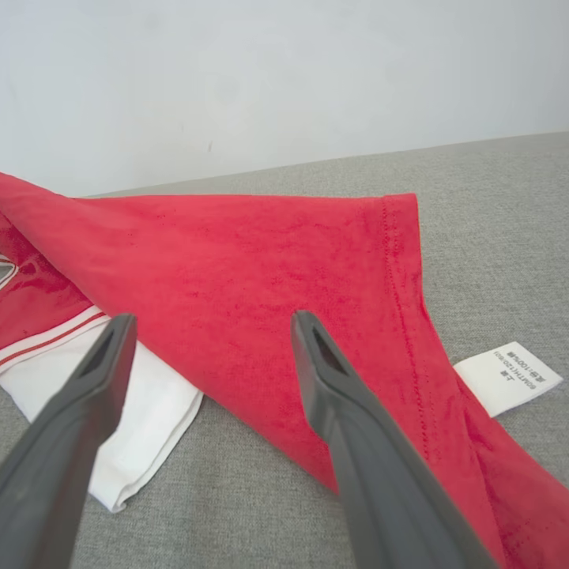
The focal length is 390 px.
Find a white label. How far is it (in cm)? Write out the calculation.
Position in the image: (506, 376)
Edge pixels: (497, 347), (521, 403)
Size in the image = sqrt((521 - 497)**2 + (403 - 347)**2) = 61 px
Physical size ~ 2.8 cm
Distance = focal length * physical size / size in the image = 390 * 2.8 / 61 = 17.9 cm
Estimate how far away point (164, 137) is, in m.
0.571
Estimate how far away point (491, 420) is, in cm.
15.5
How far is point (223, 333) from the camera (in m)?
0.206
